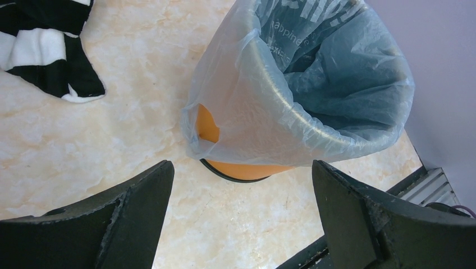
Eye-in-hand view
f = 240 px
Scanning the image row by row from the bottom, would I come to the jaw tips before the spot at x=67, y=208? No.
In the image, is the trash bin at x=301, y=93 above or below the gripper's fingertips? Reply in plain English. In the image, the trash bin at x=301, y=93 is above the gripper's fingertips.
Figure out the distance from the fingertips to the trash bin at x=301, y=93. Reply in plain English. From the fingertips, the distance to the trash bin comes to 31.6 cm.
